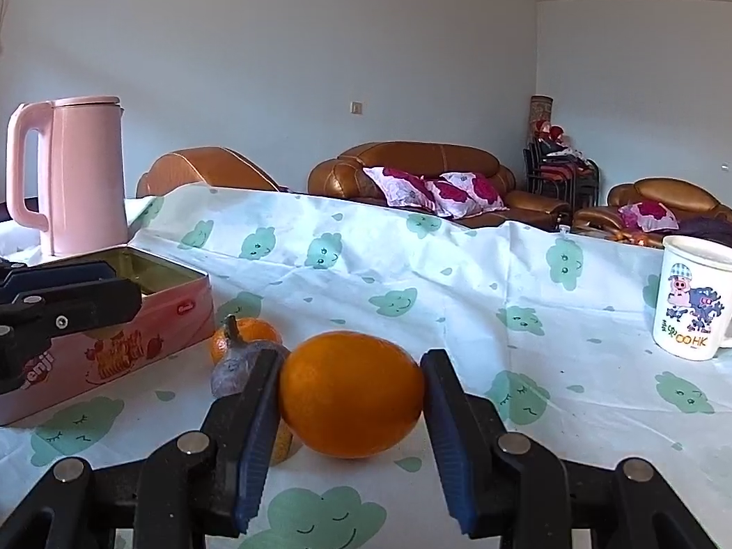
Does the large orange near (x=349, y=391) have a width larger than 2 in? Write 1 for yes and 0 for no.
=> 0
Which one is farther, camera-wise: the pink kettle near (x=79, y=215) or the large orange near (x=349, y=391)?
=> pink kettle
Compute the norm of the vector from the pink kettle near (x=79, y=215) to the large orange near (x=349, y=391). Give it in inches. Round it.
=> 21
